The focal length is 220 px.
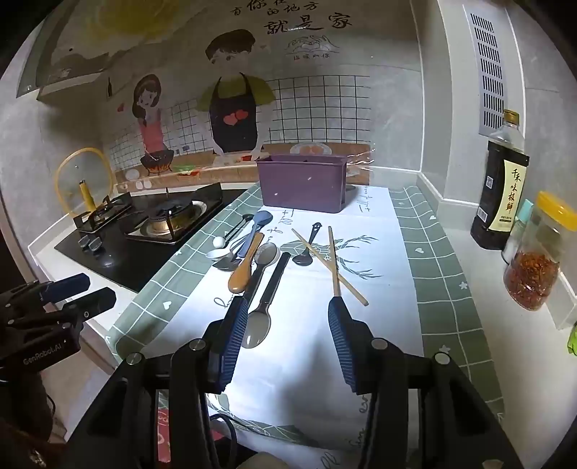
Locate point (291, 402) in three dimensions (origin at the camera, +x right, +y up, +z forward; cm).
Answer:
(0.4, -13.3, 15.4)

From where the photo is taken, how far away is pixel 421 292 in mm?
247

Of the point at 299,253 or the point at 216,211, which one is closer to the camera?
the point at 299,253

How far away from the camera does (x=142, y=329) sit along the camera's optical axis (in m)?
0.227

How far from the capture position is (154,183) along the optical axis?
793 millimetres

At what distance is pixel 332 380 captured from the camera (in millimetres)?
173

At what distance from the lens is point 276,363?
0.195m

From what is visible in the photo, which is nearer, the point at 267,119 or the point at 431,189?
the point at 431,189

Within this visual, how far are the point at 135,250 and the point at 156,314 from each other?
0.218 meters

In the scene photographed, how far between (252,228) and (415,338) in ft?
1.086

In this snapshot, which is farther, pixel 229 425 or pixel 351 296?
pixel 351 296

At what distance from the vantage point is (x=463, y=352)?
0.160 m

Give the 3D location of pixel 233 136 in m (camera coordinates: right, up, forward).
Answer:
(-0.166, 0.334, 0.615)

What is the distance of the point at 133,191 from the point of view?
0.852 m

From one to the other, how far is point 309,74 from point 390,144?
0.931ft

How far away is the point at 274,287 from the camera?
28.6 cm

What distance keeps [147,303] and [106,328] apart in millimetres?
84

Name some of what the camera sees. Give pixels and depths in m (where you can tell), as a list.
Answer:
- bench (480, 336)
- purple box (303, 182): 0.436 m
